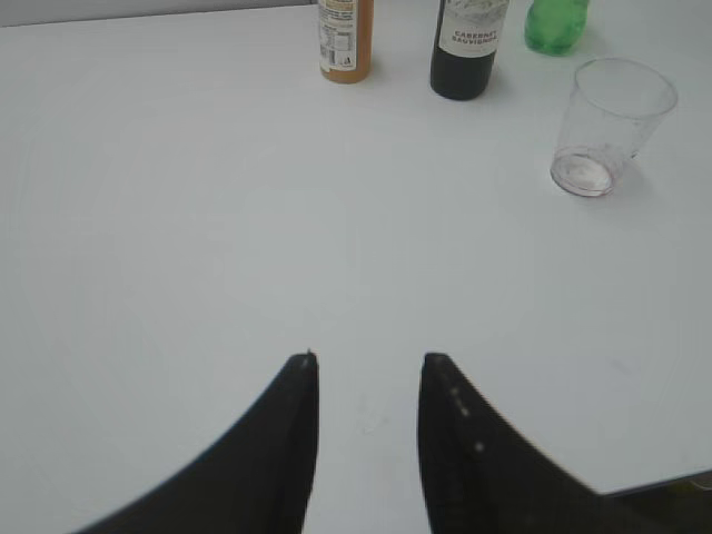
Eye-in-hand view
Which is further into the scene, the red wine seen at (468, 48) or the cup seen at (610, 126)?
red wine
Which has the larger distance to the camera, pixel (452, 384) or pixel (693, 396)?
pixel (693, 396)
What distance separates pixel (486, 385) from the camera in centimeters?
33.4
Report the depth value at pixel (68, 404). Report lengths in centimeters.
31.1
Distance to pixel (287, 142) exceeds distance to pixel (40, 399) by how much in centimeters?
15.7
Tell me how far into the scene pixel (375, 312) sits, measured from the camera. Report lengths in centimeters.
36.5
